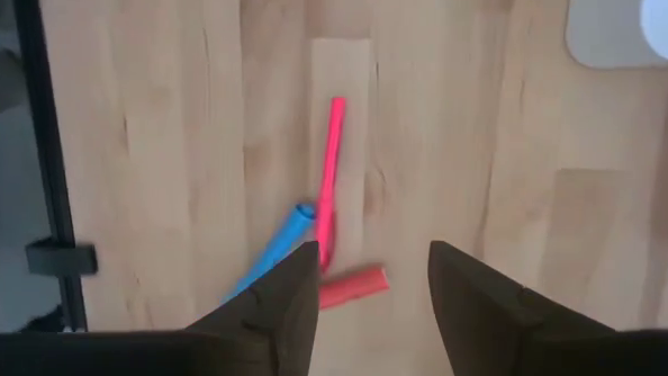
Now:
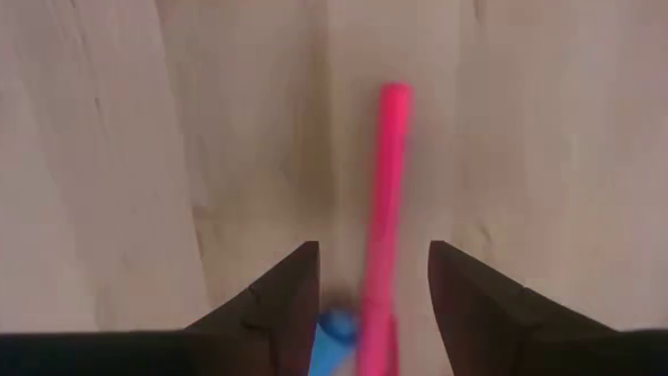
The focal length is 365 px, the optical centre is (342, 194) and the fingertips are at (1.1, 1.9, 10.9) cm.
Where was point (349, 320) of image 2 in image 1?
[311, 209]
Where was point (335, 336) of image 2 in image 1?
[303, 213]
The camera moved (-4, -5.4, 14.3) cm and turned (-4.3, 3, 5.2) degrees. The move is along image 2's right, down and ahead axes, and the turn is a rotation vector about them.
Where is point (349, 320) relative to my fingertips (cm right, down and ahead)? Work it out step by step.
Same point in image 1: (311, 209)
Lens distortion: small
Corrected for the turn = (311, 209) rotated by (4.3, -3, -5.2) degrees = (292, 185)
Parallax in y = 185 − 320 = -135 px
Pixels from centre = 185 − 194 = -9 px
Depth = (focal length × move down − pixels from centre × move ahead) ÷ parallax = (365 × (-5.4) − (-9) × 14.3) ÷ (-135) = (-1971 − (-128.7)) ÷ (-135) = -1842.3 ÷ (-135) = 13.6 cm
Right of the camera = (x − centre x) × depth ÷ focal length = (349 − 342) × 13.6 ÷ 365 = 0.3 cm
Down from the camera = (y − centre y) × depth ÷ focal length = (320 − 194) × 13.6 ÷ 365 = 4.7 cm
Offset = (right, down, depth) − fingertips = (0.3, 4.7, 13.6) − (1.1, 1.9, 10.9) = (-0.8, 2.8, 2.7) cm
Would closing now pinch that exact spot? no
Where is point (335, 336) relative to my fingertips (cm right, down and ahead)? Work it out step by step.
Same point in image 1: (303, 213)
Lens distortion: small
Corrected for the turn = (303, 213) rotated by (4.3, -3, -5.2) degrees = (284, 190)
Parallax in y = 190 − 336 = -146 px
Pixels from centre = 190 − 194 = -4 px
Depth = (focal length × move down − pixels from centre × move ahead) ÷ parallax = (365 × (-5.4) − (-4) × 14.3) ÷ (-146) = (-1971 − (-57.2)) ÷ (-146) = -1913.8 ÷ (-146) = 13.1 cm
Right of the camera = (x − centre x) × depth ÷ focal length = (335 − 342) × 13.1 ÷ 365 = -0.3 cm
Down from the camera = (y − centre y) × depth ÷ focal length = (336 − 194) × 13.1 ÷ 365 = 5.1 cm
Offset = (right, down, depth) − fingertips = (-0.3, 5.1, 13.1) − (1.1, 1.9, 10.9) = (-1.4, 3.2, 2.2) cm
Would closing now pinch that exact spot? no
